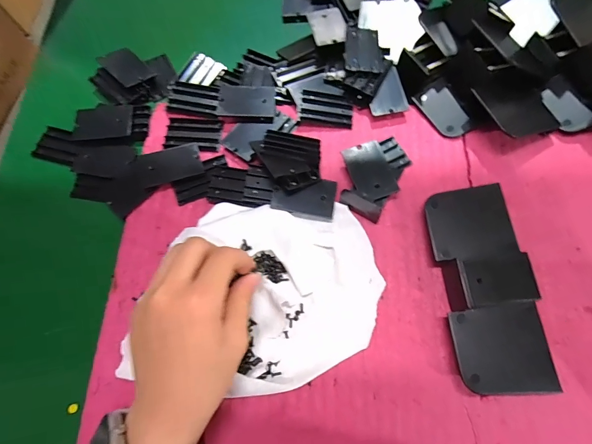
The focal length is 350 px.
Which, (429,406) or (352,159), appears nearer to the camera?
(429,406)

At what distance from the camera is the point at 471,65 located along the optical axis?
33.4cm

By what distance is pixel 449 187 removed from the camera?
322mm

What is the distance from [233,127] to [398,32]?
7.86 inches

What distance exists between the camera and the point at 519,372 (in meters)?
0.250

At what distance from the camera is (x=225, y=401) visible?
0.271m

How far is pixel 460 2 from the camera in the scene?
0.331 meters

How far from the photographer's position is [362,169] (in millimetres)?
315

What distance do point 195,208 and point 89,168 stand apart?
0.360ft

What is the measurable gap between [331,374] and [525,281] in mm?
167

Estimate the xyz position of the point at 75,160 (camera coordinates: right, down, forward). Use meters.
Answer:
(-0.207, -0.058, 0.347)

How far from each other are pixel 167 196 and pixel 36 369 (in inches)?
8.81

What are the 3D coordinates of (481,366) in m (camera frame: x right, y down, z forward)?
(0.137, 0.106, 0.253)

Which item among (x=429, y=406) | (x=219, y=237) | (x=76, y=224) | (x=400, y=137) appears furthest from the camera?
(x=76, y=224)

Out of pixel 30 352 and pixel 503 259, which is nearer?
pixel 503 259

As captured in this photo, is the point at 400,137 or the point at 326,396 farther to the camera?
the point at 400,137

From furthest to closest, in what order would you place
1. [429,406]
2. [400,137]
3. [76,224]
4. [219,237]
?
1. [76,224]
2. [400,137]
3. [219,237]
4. [429,406]

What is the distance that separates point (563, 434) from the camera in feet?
0.823

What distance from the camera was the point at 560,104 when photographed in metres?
0.327

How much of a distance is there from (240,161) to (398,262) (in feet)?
0.573

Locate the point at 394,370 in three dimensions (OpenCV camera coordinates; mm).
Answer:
(78, 117, 274)

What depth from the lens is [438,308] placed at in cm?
28.8

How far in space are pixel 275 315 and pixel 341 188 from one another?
0.422 feet
